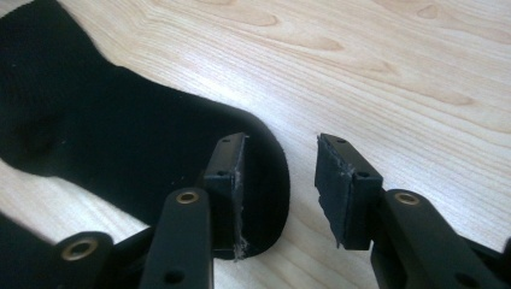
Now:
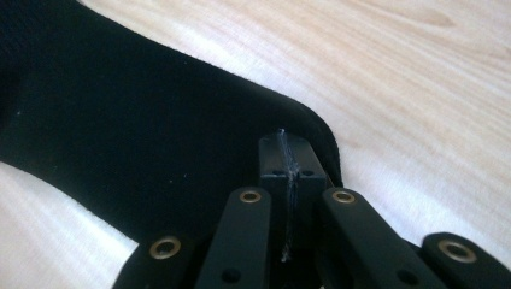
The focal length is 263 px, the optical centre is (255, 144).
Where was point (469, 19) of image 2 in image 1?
[355, 42]
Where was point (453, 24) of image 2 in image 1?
[342, 48]
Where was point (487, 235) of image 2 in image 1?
hidden
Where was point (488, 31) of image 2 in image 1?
[370, 50]
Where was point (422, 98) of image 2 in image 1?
[315, 111]
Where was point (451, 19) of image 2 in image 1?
[340, 44]
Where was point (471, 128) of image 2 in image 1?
[354, 131]
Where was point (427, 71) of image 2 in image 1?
[320, 89]
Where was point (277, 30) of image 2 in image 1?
[201, 72]
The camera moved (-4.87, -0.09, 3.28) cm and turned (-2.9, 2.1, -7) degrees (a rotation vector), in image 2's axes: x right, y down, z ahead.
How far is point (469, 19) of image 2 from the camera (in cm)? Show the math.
Match in image 1: (355, 42)
Lens distortion: small
Corrected for the turn = (355, 42) rotated by (2.9, -2.1, 7) degrees = (358, 41)
Shift in x = 358 − 469 = -111 px
Pixels from centre = 358 − 255 = 103 px
Depth = (focal length × move right − pixels from centre × move ahead) ÷ shift = (263 × (-4.87) − 103 × 3.28) ÷ (-111) = (-1280.81 − 337.84) ÷ (-111) = -1618.65 ÷ (-111) = 14.6 cm
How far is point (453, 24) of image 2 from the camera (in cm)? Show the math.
Match in image 1: (342, 48)
Lens distortion: small
Corrected for the turn = (342, 48) rotated by (2.9, -2.1, 7) degrees = (345, 45)
Shift in x = 345 − 453 = -108 px
Pixels from centre = 345 − 255 = 90 px
Depth = (focal length × move right − pixels from centre × move ahead) ÷ shift = (263 × (-4.87) − 90 × 3.28) ÷ (-108) = (-1280.81 − 295.2) ÷ (-108) = -1576.01 ÷ (-108) = 14.6 cm
